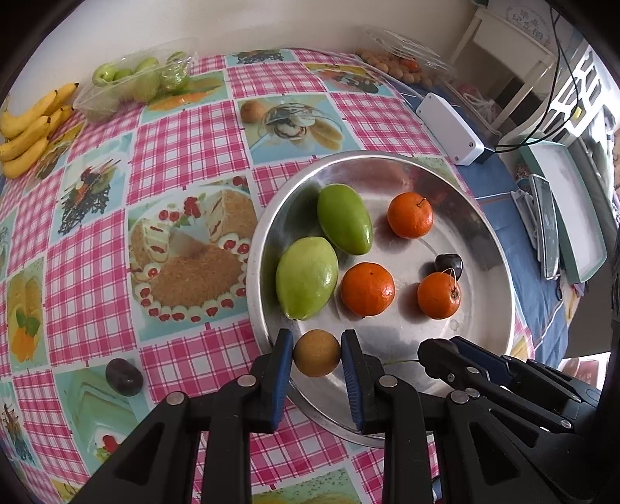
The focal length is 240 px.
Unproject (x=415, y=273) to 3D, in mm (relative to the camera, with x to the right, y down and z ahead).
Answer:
(87, 1, 191)

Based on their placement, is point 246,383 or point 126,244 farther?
point 126,244

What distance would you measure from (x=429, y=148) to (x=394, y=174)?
0.124 meters

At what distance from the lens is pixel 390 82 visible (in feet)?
0.998

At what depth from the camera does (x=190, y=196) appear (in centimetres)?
17.4

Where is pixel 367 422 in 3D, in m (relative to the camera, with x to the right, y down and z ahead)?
(0.017, 0.047, 0.063)

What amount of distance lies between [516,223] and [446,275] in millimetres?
240

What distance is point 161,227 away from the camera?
162 mm

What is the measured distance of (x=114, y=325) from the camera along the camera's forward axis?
0.132 metres

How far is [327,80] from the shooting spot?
0.261m

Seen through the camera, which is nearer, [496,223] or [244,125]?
[244,125]

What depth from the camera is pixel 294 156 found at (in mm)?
205

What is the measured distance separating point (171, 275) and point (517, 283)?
0.369 m

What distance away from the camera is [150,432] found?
0.047 metres

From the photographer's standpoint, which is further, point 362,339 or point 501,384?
point 362,339

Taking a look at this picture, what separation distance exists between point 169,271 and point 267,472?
164mm

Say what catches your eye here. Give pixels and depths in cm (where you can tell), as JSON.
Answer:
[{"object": "pink checked tablecloth", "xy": [186, 128], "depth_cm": 19.5}, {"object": "small round tan-brown fruit", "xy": [317, 358], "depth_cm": 11.1}, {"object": "wide round steel tray", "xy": [492, 248], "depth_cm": 18.6}, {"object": "bagged green fruits", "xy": [138, 83]}]

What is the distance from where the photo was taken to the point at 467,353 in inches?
5.07
